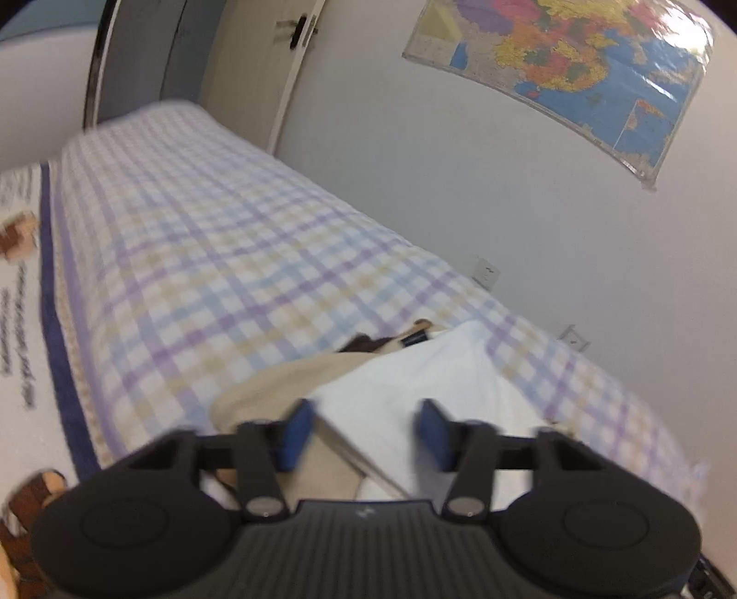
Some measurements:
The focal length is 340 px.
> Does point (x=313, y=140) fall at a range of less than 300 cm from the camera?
yes
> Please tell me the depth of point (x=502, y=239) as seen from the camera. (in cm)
~107.8 cm
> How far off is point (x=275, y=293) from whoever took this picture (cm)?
~34.9 cm
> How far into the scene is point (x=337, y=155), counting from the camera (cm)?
~137.6 cm
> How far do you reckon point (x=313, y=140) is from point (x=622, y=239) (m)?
~1.330 m
